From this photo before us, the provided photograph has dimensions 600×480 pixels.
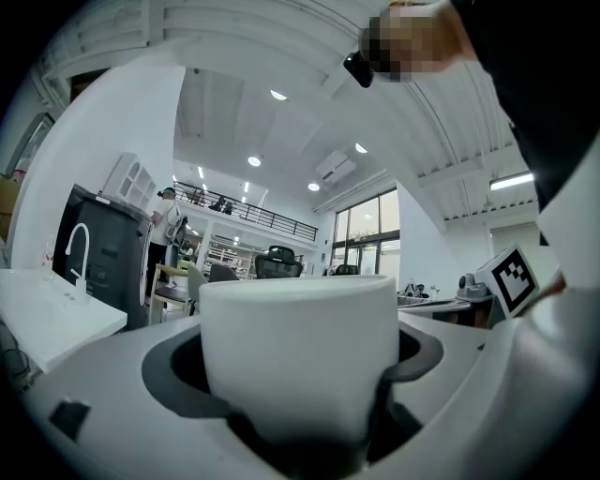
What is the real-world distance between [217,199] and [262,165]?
262.5 centimetres

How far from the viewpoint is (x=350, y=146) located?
4.44 meters

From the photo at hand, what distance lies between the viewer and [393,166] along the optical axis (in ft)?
4.89

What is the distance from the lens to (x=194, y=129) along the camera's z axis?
4152 millimetres

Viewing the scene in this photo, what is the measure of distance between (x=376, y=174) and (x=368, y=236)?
86.81 inches

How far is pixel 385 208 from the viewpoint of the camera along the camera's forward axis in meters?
4.56

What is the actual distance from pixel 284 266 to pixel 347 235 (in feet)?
16.09

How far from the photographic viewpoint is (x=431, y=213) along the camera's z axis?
2090 mm

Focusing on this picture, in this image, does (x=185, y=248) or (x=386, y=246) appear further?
(x=386, y=246)

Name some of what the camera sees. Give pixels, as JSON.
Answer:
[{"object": "mug", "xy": [298, 352]}]

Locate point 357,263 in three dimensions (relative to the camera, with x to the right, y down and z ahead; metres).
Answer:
(2.060, 0.812, 5.068)

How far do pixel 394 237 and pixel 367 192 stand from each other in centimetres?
210.6

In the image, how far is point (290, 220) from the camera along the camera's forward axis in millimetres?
6797

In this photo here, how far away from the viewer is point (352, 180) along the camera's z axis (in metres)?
5.45

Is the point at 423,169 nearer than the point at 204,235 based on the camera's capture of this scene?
Yes

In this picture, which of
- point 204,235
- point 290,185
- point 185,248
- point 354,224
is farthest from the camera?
point 290,185

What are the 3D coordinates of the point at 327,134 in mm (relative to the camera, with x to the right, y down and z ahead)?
(893, -3794, 4270)

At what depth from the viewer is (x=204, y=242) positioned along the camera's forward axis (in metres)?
4.79
